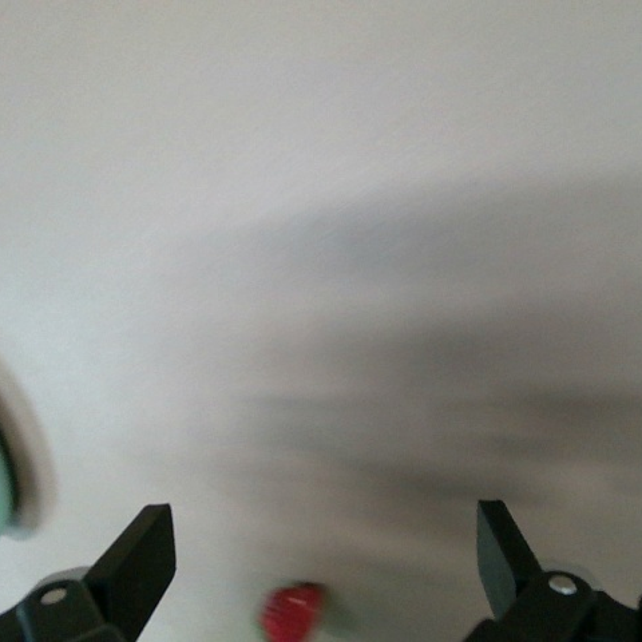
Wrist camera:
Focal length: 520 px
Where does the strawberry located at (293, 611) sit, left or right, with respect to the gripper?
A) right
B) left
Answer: B
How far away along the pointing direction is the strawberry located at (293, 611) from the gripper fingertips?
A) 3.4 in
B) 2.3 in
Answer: A
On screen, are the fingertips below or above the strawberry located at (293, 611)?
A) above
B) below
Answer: A
